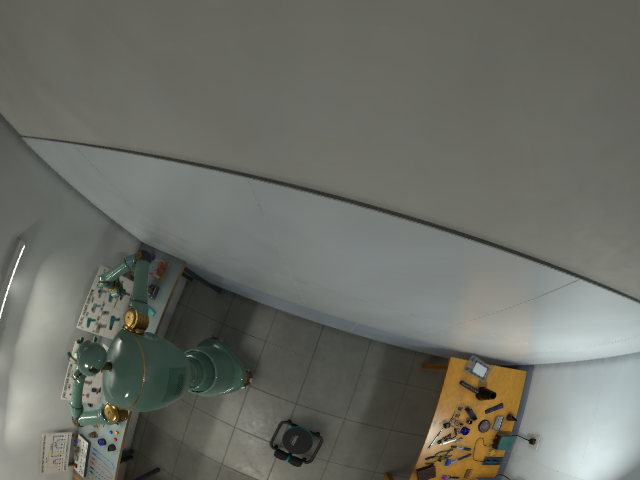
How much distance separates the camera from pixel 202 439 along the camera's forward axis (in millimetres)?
1766

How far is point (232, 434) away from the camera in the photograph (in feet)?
5.895

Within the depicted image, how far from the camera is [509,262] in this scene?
37.8 cm

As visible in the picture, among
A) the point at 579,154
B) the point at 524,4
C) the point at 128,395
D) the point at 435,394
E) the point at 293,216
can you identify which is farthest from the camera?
the point at 435,394

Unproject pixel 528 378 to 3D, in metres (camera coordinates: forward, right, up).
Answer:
(1.283, 1.360, -0.904)

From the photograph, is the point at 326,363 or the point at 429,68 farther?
the point at 326,363

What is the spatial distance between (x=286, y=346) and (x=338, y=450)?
3.192ft

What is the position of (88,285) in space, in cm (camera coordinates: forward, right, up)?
(123.2, -138.5, -27.2)

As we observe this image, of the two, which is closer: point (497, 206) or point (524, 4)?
point (524, 4)

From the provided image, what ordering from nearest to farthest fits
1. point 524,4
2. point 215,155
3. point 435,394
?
point 524,4 < point 215,155 < point 435,394

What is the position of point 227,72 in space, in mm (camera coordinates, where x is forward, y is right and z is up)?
(243, -97, 176)

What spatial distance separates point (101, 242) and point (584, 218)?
1.942 metres

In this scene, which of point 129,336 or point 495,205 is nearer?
point 495,205

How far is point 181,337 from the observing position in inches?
83.91

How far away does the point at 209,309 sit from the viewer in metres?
2.232

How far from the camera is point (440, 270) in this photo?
1.631 ft

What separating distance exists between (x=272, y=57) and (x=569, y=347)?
130.0 cm

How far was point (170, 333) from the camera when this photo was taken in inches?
84.42

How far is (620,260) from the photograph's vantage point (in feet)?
0.813

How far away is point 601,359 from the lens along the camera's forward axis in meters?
0.745

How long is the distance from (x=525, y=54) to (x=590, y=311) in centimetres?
63.7

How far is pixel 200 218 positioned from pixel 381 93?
0.613 metres

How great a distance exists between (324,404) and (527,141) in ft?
7.214
